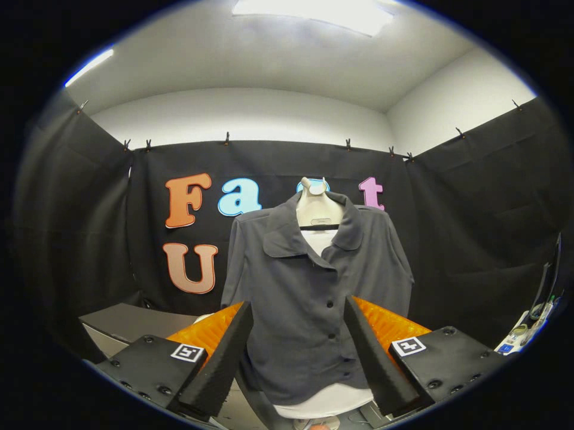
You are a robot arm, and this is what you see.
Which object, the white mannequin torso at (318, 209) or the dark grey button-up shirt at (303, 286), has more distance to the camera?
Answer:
It's the white mannequin torso.
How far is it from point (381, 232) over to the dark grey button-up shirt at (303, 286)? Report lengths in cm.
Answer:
Estimated: 27.9 centimeters.
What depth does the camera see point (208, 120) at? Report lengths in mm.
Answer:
I'd estimate 1681 millimeters.
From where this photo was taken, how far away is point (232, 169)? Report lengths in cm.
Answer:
It's roughly 129.4 centimeters from the lens.
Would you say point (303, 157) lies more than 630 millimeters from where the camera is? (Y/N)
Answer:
Y
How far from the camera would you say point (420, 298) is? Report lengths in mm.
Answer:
1137 millimeters or so.
